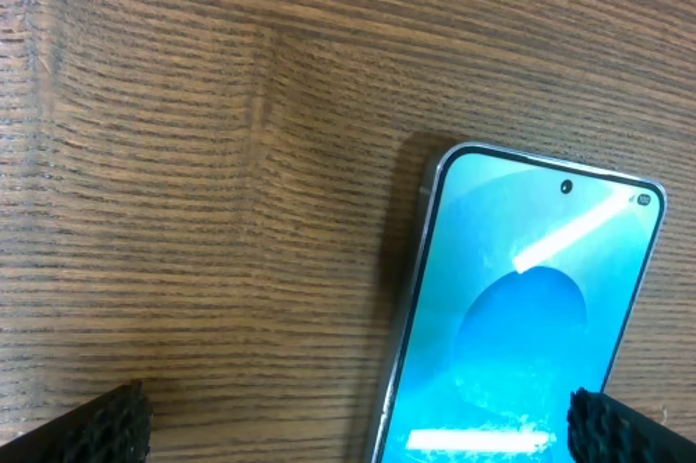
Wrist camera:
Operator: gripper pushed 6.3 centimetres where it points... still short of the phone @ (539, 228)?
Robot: No
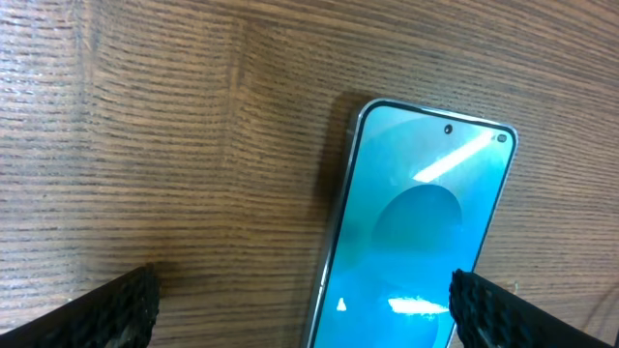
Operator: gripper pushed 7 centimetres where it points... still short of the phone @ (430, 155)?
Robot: No
